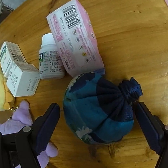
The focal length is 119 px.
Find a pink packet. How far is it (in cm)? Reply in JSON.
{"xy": [75, 37], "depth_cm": 11.2}
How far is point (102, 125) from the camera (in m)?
0.093
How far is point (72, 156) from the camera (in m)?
0.138
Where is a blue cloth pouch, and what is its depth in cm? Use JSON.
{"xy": [98, 109], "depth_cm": 9.7}
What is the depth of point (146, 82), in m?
0.117
